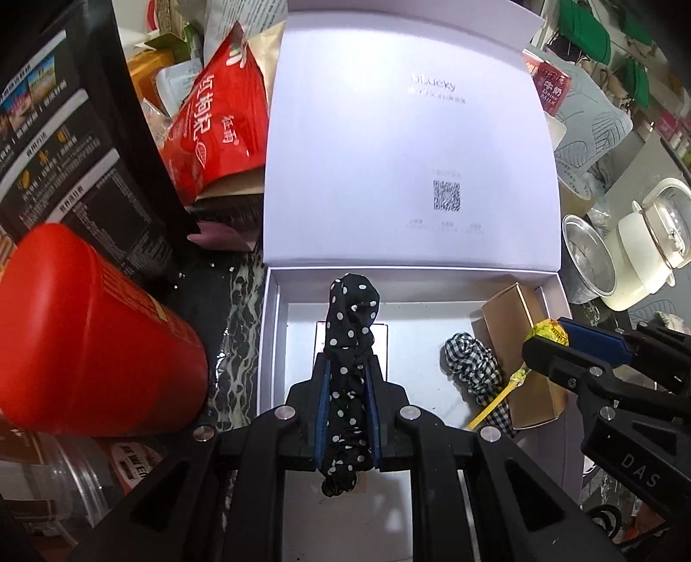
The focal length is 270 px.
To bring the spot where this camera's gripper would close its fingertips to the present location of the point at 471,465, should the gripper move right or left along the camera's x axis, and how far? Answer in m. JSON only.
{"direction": "right", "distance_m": 0.038}

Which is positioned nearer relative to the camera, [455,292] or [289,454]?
[289,454]

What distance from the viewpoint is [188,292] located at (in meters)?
0.205

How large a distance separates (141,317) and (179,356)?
41mm

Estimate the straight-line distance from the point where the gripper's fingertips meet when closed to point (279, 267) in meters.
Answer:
0.066

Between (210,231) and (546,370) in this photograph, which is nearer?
(546,370)

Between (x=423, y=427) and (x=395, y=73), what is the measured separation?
0.658ft

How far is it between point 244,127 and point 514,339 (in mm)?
230

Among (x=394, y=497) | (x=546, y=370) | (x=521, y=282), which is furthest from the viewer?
(x=521, y=282)

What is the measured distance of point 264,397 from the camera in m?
0.131

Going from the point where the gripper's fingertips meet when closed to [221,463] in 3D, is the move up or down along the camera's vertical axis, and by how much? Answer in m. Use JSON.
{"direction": "down", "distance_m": 0.017}

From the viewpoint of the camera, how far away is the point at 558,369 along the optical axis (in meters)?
0.087

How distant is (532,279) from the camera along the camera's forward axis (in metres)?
0.168

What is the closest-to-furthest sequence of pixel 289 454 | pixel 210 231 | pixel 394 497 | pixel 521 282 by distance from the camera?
pixel 289 454 < pixel 394 497 < pixel 521 282 < pixel 210 231

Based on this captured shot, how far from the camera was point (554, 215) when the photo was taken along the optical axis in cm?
15.2

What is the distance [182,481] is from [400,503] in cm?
15.9

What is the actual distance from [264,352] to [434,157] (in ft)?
0.504

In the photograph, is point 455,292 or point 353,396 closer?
point 353,396

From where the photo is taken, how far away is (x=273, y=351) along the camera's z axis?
15.3 cm

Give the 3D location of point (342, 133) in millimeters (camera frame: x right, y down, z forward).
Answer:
(-1, -95, 139)

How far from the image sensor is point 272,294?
0.155m

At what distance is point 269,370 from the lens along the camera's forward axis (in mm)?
142

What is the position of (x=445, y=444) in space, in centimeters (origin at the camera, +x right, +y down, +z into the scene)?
(2.8, 4.3, 6.2)

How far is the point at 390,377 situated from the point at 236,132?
7.84 inches

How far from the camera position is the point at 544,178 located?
14.8 centimetres

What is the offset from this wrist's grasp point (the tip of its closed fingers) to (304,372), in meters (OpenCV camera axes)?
(-0.028, 0.021, 0.049)

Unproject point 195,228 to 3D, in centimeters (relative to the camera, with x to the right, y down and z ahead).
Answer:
(-12.6, -5.4, 19.4)
